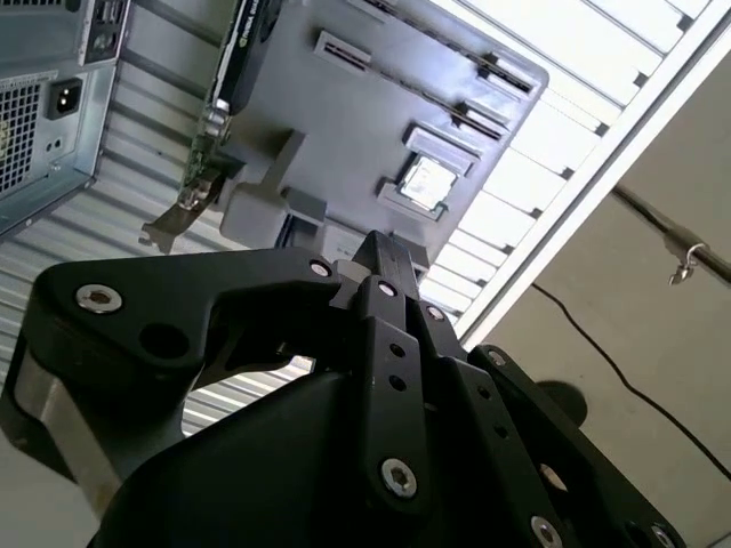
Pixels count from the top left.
Prompt: As seen in the photo, which lies farther from the camera: the spot at [713, 202] or the spot at [470, 69]?
Response: I'd go with the spot at [713, 202].

Prompt: Which is the more distant of the spot at [603, 140] and the spot at [640, 355]?
Response: The spot at [640, 355] is further away.

Prompt: Where along the depth axis is the spot at [515, 170], counting from the camera in centimeters?
Response: It's roughly 36.1 cm from the lens.

Prompt: What's the depth of the spot at [323, 96] in this frame in centimeters?
Response: The spot at [323, 96] sits about 32.6 cm away.

Prompt: depth of the spot at [226, 111]
Report lengths in centimeters.
Response: 26.8 cm or so.

